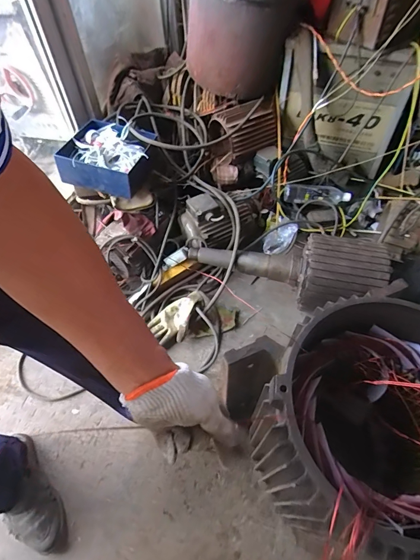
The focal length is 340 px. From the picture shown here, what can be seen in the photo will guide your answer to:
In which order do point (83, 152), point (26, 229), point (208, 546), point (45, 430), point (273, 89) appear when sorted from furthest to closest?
point (273, 89)
point (83, 152)
point (45, 430)
point (208, 546)
point (26, 229)

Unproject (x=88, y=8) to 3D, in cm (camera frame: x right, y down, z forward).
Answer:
(-40.9, -91.9, 116.4)

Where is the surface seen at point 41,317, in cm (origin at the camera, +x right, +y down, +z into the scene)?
(-16.3, 3.6, 33.6)

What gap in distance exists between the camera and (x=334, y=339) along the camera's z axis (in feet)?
2.034

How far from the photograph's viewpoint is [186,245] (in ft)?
3.738

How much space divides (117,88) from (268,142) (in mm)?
618

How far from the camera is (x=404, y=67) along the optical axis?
98.3 cm

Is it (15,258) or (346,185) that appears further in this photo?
(346,185)

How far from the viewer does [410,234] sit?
1047 millimetres

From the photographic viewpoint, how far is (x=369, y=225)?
1276 mm

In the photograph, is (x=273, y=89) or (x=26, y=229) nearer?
(x=26, y=229)

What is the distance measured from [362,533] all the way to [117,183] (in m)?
0.965

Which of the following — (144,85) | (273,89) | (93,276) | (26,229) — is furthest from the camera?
(144,85)

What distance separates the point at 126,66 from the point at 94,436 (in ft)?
4.389

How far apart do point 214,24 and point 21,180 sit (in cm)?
104.4

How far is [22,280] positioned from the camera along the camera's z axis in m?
0.314

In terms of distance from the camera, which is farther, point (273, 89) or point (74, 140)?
point (273, 89)

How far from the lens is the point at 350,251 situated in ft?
3.014

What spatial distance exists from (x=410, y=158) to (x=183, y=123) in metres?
0.847

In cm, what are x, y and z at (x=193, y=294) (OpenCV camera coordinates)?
(-5.1, 4.6, 110.3)

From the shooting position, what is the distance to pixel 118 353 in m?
0.350

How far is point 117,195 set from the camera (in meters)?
1.062

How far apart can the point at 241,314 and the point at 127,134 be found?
0.702 m
